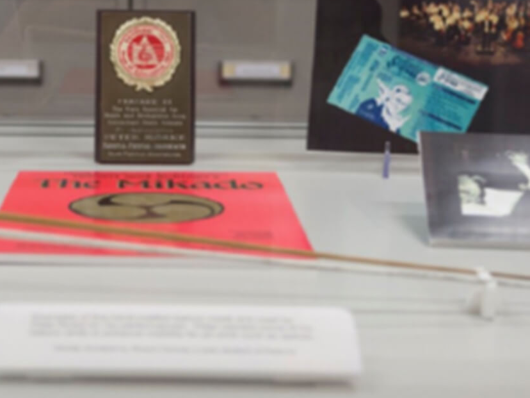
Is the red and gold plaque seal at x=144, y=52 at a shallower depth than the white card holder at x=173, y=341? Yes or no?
no

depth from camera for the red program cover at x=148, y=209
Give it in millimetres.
About 1062 mm.

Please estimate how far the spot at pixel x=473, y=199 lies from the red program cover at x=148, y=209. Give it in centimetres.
Looks like 25.2 cm.

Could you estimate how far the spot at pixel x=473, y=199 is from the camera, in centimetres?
About 103.0 cm.

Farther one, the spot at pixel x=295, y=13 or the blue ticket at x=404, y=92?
The spot at pixel x=295, y=13, it's more distant.

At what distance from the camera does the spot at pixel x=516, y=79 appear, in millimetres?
It's about 1235 mm away.

